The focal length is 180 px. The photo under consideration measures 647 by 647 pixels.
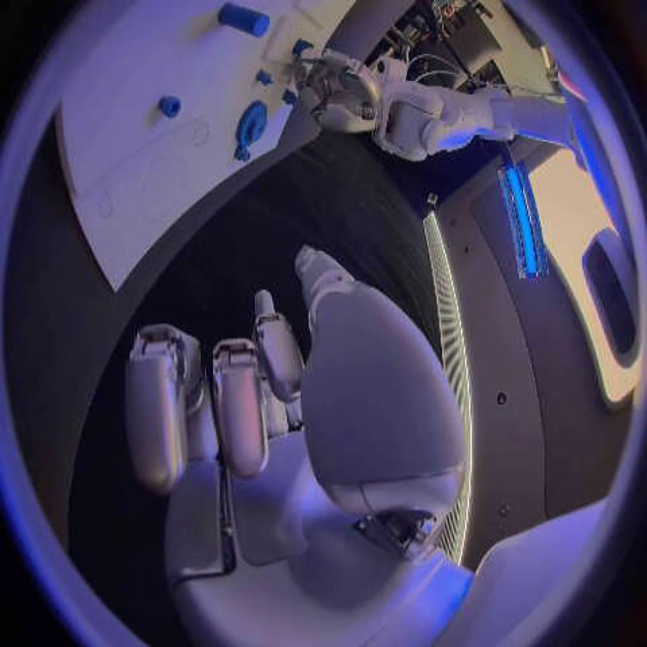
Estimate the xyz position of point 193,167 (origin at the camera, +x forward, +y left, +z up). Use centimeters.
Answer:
(15.8, 14.9, 15.0)

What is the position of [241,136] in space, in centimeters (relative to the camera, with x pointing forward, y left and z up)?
(19.4, 10.8, 21.3)

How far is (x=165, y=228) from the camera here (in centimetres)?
16.9

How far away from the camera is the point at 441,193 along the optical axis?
2.24m

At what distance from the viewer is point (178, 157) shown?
124mm

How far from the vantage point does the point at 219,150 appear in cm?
18.1

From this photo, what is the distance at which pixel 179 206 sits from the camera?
177mm

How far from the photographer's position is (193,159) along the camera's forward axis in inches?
5.84

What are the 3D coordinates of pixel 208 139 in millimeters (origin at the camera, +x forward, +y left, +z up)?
(149, 129, 174)

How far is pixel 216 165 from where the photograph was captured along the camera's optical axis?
0.649 ft

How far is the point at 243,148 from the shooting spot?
21.8 centimetres

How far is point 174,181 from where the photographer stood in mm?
140
